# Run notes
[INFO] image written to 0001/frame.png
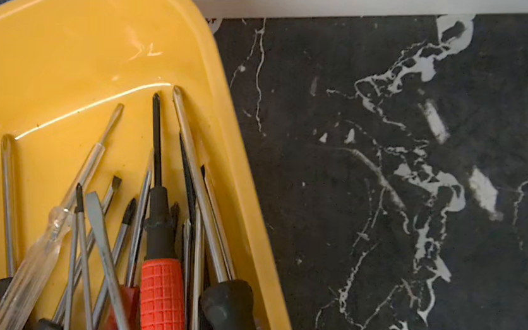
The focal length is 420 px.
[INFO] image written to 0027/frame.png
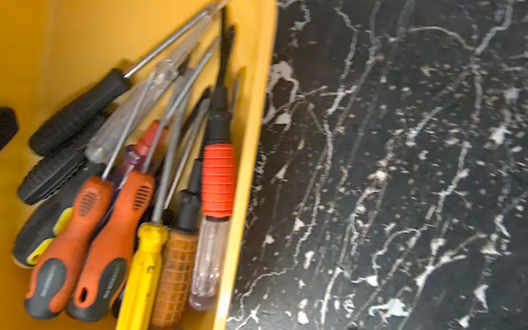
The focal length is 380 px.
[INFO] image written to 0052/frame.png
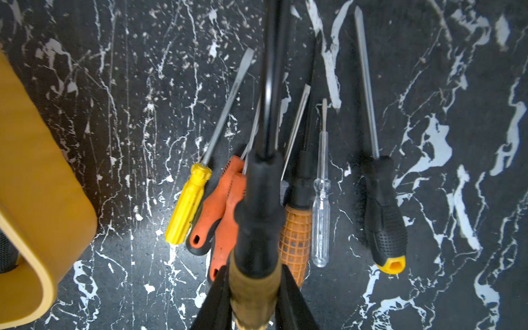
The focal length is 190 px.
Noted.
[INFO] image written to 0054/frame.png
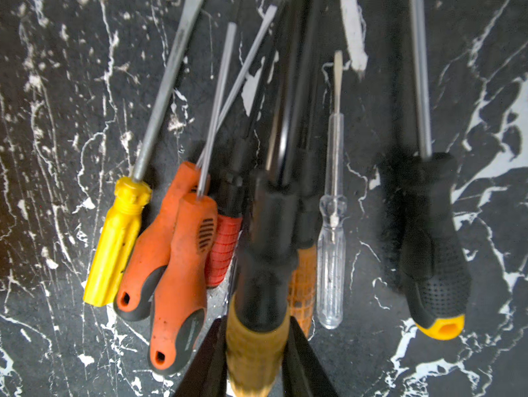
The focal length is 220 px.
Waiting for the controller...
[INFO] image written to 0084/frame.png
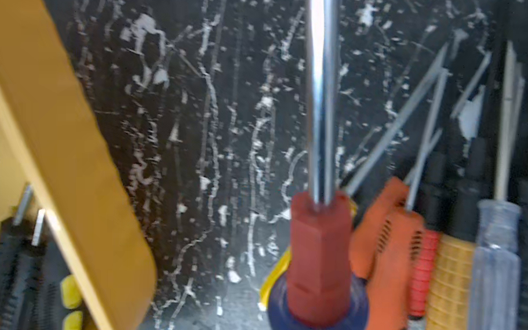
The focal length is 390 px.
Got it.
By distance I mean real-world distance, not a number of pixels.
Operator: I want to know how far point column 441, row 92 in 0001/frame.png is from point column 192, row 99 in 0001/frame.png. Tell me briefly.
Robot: 116 millimetres or so.
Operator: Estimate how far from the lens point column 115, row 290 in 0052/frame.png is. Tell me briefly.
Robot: Point column 115, row 290 in 0052/frame.png sits about 189 millimetres away.
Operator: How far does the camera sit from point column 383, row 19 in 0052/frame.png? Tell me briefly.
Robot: The camera is 139 millimetres from point column 383, row 19 in 0052/frame.png.
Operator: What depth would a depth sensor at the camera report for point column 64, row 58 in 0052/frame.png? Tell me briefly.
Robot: I'd say 148 millimetres.
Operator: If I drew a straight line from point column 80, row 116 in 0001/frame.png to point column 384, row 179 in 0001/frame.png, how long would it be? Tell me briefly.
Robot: I'd say 161 millimetres.
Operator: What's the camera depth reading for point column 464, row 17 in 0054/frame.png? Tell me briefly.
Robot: Roughly 95 millimetres.
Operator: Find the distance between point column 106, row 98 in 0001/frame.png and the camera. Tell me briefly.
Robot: 227 millimetres, roughly.
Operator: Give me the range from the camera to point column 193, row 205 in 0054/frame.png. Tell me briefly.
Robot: About 89 millimetres.
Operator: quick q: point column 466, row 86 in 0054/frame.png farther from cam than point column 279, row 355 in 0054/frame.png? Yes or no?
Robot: Yes.
